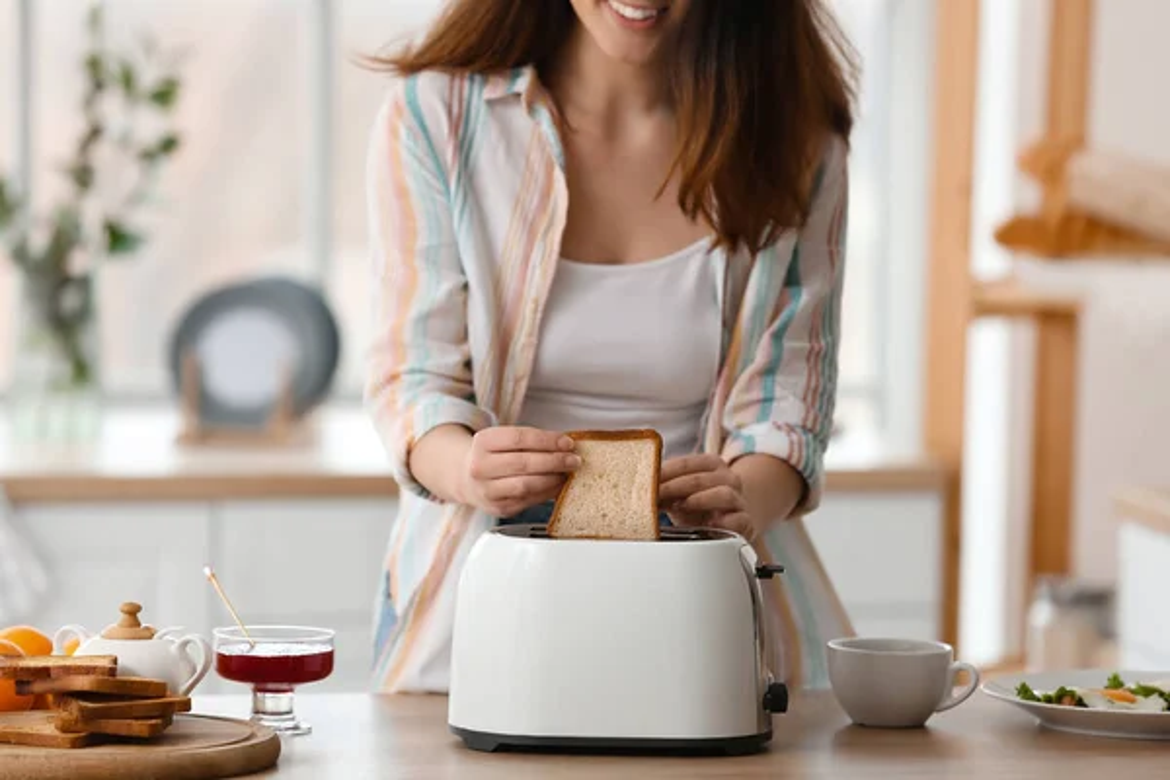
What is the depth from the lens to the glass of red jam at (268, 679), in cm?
268.8
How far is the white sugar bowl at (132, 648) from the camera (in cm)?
264.9
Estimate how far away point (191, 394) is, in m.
5.162
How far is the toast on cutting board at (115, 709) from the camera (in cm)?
254.6
